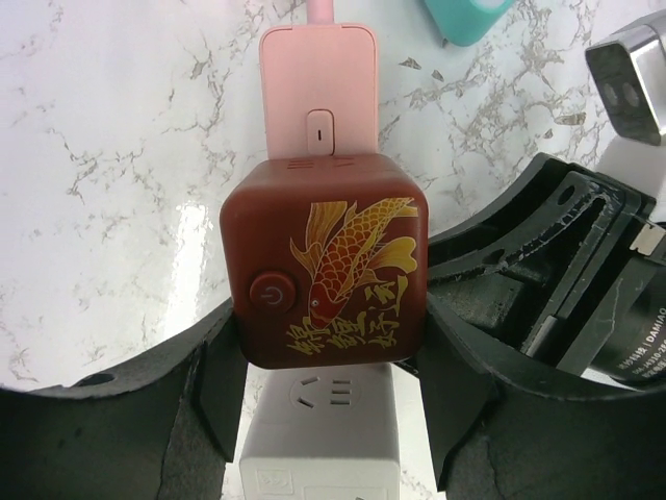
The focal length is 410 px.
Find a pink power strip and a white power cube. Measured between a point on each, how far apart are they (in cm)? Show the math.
Pink power strip: at (319, 78), depth ≈ 14.6 cm
White power cube: at (323, 436), depth ≈ 14.9 cm
Difference in the image plane ≈ 13.0 cm
Depth difference = 14.9 − 14.6 = 0.3 cm
Distance = √(difference in the image plane² + depth difference²) = √(13.0² + 0.3²) = 13.0 cm
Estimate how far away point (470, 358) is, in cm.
8.9
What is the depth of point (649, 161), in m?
0.152
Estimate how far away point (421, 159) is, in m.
0.269
